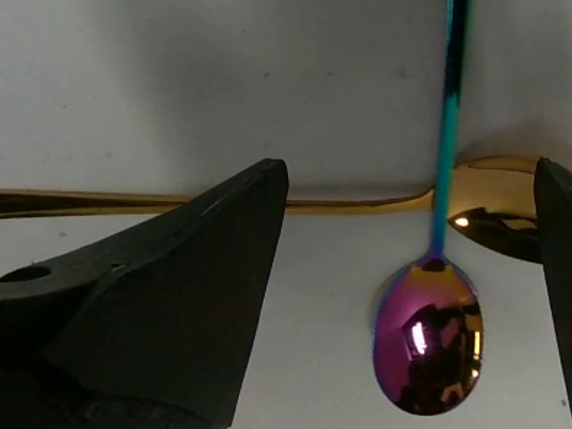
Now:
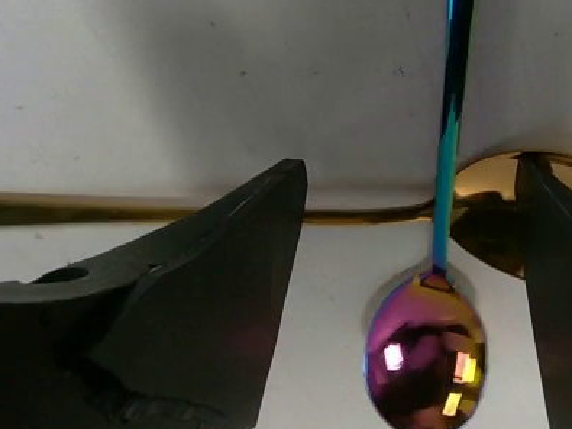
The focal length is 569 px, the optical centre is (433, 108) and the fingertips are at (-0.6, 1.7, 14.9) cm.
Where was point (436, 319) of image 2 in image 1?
[439, 299]
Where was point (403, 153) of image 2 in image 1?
[402, 148]
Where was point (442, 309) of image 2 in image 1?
[443, 289]
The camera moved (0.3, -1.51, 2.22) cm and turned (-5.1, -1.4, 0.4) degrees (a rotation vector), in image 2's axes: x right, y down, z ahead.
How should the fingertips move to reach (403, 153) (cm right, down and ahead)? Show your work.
In image 1: (402, 148)
Lens distortion: small
Corrected for the turn = (402, 148) rotated by (5.1, 1.4, -0.4) degrees = (416, 97)
Parallax in y = 97 − 153 = -56 px
Pixels from centre = 97 − 108 = -11 px
Depth = (focal length × move down − pixels from centre × move ahead) / parallax = (569 × (-1.51) − (-11) × 2.22) / (-56) = (-859.19 − (-24.42)) / (-56) = -834.77 / (-56) = 14.9 cm
Right of the camera = (x − centre x) × depth / focal length = (403 − 433) × 14.9 / 569 = -0.8 cm
Down from the camera = (y − centre y) × depth / focal length = (153 − 108) × 14.9 / 569 = 1.2 cm
Offset = (right, down, depth) − fingertips = (-0.8, 1.2, 14.9) − (-0.6, 1.7, 14.9) = (-0.2, -0.5, 0.0) cm
Between the fingers? yes
